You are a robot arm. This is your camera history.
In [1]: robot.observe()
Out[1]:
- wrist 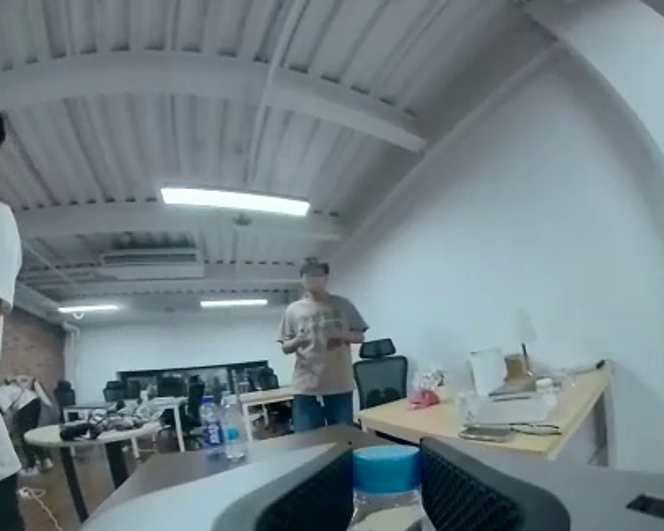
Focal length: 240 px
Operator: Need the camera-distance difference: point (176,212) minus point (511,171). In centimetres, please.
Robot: Roughly 143 cm
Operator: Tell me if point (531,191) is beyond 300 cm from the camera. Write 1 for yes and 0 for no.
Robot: 0
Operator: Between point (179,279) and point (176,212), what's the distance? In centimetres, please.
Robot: Roughly 159 cm
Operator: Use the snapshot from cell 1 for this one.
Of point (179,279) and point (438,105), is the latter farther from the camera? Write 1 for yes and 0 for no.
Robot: 0
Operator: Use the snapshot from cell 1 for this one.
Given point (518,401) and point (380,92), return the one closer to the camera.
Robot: Point (518,401)
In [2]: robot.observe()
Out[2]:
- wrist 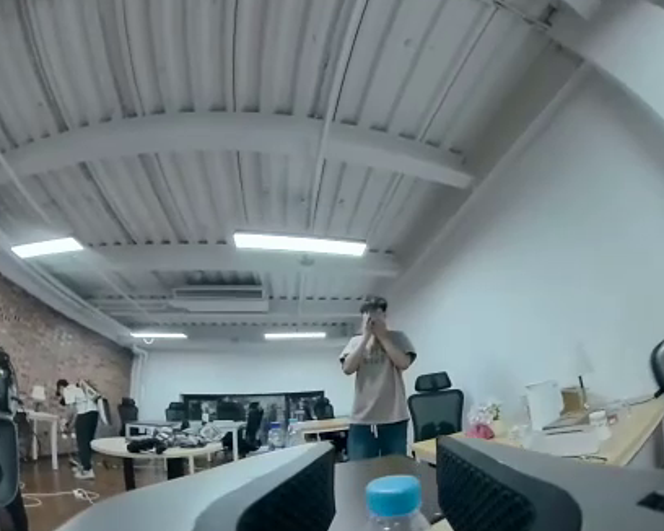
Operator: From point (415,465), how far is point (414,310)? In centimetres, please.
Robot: Roughly 263 cm
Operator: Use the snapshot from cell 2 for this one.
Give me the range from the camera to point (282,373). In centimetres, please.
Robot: Roughly 440 cm
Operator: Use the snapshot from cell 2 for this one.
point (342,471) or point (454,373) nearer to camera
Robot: Point (342,471)
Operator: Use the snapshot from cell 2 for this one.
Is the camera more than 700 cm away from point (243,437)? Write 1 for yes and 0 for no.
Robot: 0
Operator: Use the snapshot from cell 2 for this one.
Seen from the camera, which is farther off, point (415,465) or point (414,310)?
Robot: Point (414,310)
